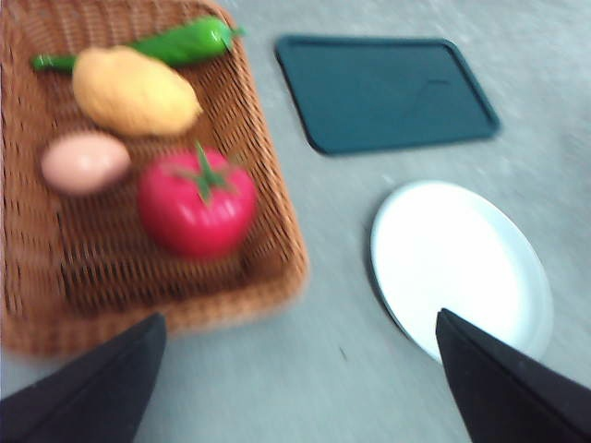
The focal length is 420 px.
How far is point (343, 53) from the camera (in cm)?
51.6
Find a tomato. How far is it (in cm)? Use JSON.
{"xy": [196, 198], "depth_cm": 27.9}
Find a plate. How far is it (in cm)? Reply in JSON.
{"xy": [448, 251], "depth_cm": 42.3}
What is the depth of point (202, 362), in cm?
31.1
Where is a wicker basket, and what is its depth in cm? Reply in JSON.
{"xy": [85, 274], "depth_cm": 30.5}
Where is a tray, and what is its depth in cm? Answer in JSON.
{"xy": [367, 94], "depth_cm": 49.5}
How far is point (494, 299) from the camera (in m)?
0.413
